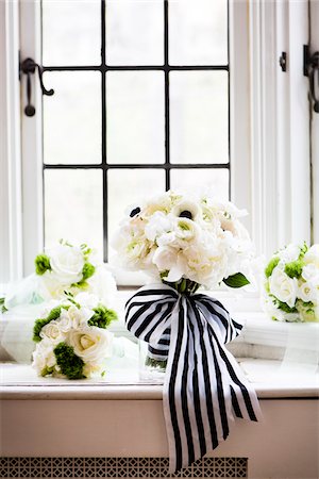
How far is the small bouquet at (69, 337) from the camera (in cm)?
225.1
